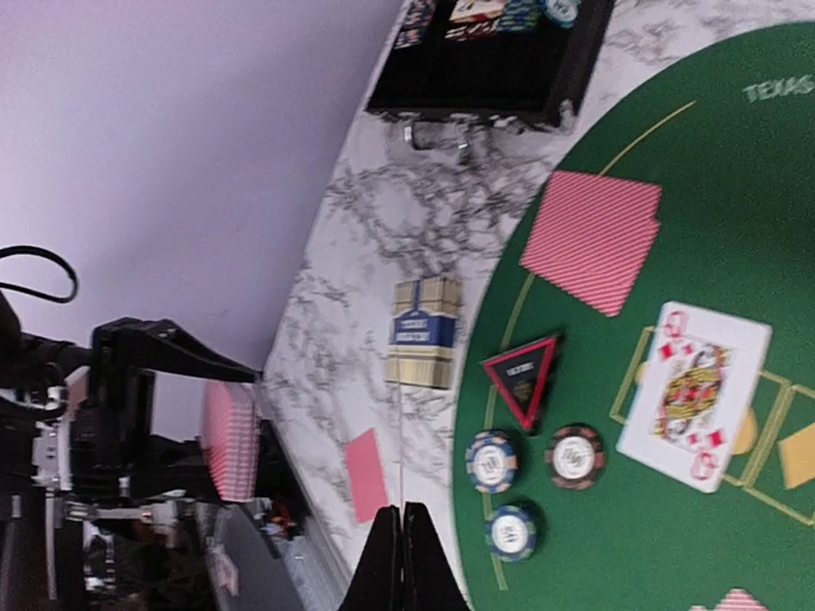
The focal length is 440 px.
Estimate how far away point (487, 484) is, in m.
0.27
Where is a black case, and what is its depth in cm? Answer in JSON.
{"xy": [502, 75], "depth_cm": 33.3}
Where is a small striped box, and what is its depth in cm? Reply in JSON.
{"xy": [425, 304], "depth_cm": 36.0}
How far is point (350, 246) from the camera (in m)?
0.53
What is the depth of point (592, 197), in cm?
26.5
